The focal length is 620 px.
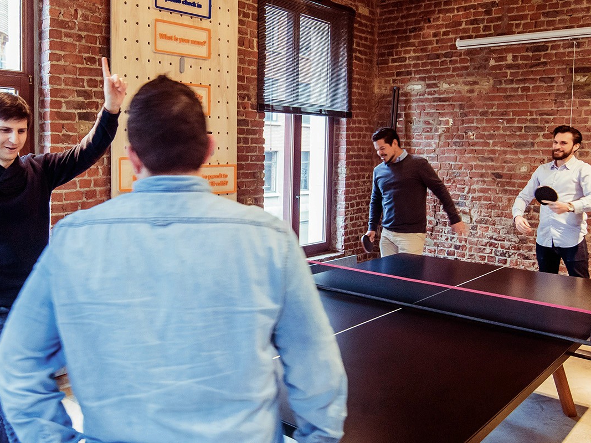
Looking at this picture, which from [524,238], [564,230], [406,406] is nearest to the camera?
[406,406]

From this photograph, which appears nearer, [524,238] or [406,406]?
[406,406]

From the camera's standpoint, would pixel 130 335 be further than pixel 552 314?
No

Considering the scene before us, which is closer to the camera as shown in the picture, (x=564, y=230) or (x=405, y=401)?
(x=405, y=401)

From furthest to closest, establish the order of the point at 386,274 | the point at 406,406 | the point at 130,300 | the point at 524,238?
the point at 524,238, the point at 386,274, the point at 406,406, the point at 130,300

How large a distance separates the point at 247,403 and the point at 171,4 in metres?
3.64

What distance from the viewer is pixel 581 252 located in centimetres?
447

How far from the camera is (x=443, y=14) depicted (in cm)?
593

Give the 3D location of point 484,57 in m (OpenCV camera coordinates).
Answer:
(1.72, -1.50, 5.71)

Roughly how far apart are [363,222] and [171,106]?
551 cm

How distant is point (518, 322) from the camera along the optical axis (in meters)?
2.59

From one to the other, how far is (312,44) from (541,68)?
6.57ft

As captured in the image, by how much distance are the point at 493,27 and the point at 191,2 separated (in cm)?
286

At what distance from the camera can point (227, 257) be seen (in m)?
1.08

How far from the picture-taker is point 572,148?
14.7 ft

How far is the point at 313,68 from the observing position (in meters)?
5.73

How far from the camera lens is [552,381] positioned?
4.17 metres

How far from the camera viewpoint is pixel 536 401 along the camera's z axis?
3.81 metres

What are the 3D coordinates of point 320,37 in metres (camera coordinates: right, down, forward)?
(0.23, -1.71, 5.76)

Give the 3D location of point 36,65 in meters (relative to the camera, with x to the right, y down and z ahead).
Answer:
(-1.55, -0.93, 3.63)

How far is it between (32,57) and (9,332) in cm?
290

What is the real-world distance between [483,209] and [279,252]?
5.05 m

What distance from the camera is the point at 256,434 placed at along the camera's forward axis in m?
1.10
